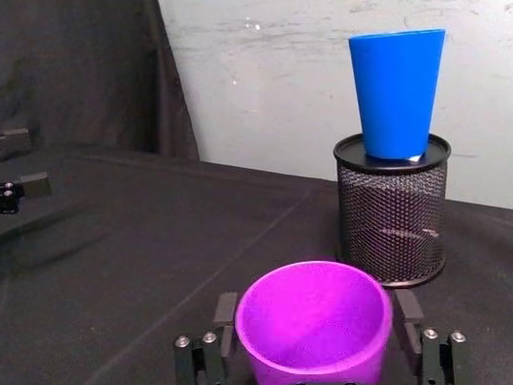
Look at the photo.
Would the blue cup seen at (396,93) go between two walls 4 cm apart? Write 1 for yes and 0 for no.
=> 0
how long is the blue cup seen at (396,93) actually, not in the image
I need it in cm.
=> approximately 8.4 cm
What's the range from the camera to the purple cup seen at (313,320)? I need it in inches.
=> approximately 6.6 in
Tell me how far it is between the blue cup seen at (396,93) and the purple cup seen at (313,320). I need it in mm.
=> approximately 150 mm
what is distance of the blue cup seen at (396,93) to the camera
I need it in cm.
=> approximately 24.2 cm
